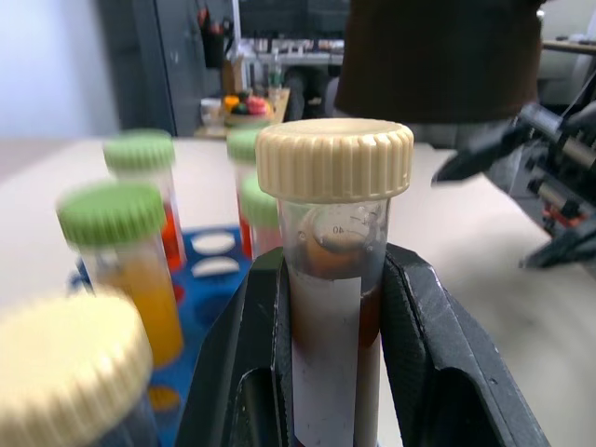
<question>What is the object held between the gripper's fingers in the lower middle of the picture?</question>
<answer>It is a clear plastic tube with a ribbed screw cap and a white label.</answer>
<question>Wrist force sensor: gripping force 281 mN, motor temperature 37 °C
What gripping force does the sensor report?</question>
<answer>281 mN</answer>
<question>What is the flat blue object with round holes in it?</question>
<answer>A rack for holding tubes</answer>
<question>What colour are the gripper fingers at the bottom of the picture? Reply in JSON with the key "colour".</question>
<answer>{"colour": "black"}</answer>
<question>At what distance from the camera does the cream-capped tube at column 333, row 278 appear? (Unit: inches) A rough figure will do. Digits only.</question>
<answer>3</answer>
